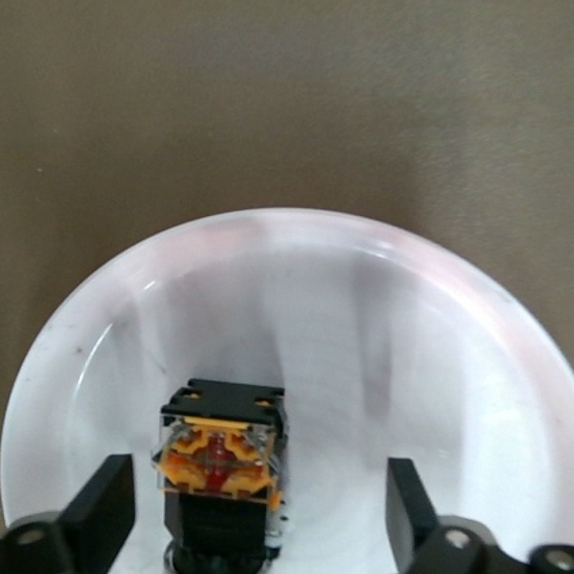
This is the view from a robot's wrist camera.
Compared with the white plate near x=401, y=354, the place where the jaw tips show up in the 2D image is lower.
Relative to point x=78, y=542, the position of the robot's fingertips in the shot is higher.
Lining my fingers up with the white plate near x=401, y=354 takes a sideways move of 4.3 cm to the right.
